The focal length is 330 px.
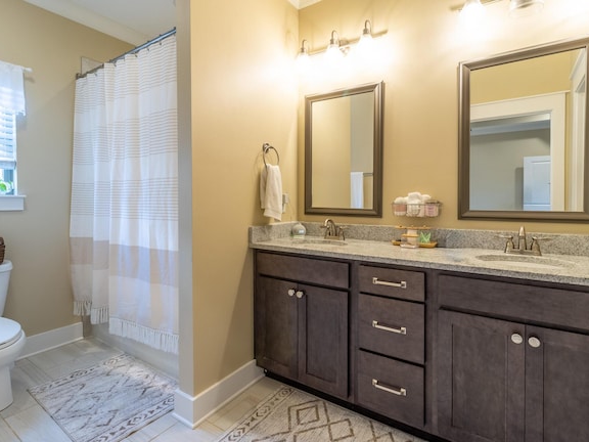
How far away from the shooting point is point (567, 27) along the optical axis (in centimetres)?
161

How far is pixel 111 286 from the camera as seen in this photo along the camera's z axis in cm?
219

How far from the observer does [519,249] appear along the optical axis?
166cm

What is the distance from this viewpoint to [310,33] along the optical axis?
7.77 ft

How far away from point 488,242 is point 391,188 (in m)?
0.62

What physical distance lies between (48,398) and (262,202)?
1652 millimetres

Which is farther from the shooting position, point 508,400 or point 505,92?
point 505,92

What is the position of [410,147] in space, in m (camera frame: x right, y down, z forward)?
(0.71, -0.45, 2.02)

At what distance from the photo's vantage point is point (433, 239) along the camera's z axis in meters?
1.93

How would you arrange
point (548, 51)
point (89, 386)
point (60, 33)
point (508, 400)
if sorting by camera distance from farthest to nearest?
point (60, 33), point (89, 386), point (548, 51), point (508, 400)

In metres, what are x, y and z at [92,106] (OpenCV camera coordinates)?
(-1.48, -0.84, 2.40)

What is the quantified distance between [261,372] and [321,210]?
3.77ft

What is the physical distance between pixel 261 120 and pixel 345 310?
1241 mm

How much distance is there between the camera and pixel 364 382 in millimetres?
1650

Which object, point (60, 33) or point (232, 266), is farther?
point (60, 33)

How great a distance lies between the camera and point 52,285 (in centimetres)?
249

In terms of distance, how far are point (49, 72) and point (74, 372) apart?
2129 mm

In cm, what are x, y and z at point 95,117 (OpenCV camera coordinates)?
(-145, -75, 238)

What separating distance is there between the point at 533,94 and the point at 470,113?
28cm

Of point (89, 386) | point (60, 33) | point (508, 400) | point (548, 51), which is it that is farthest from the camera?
point (60, 33)

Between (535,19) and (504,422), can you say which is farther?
(535,19)

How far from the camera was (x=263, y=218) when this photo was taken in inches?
83.4

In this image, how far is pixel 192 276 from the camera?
1650mm
